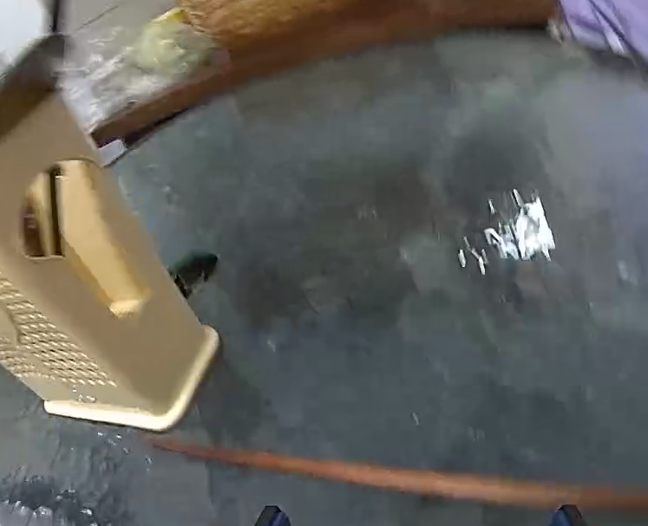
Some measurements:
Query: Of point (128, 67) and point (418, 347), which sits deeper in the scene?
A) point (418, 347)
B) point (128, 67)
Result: B
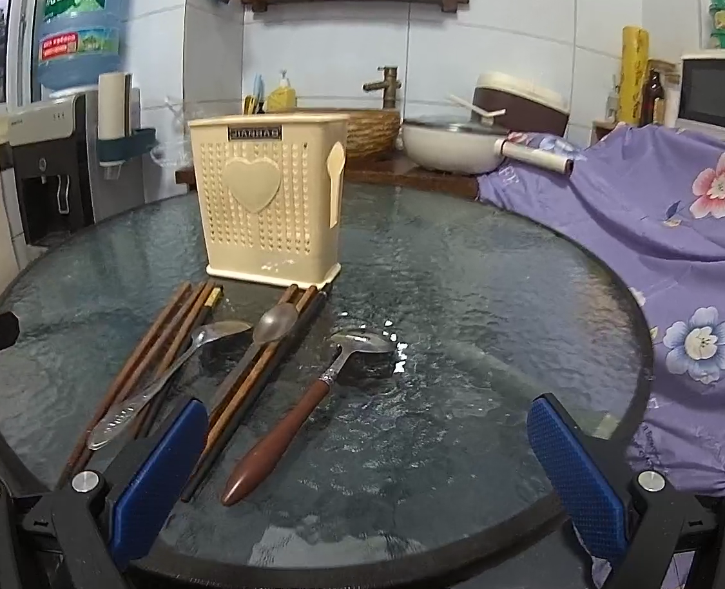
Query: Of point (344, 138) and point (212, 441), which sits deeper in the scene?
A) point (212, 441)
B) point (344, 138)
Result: B
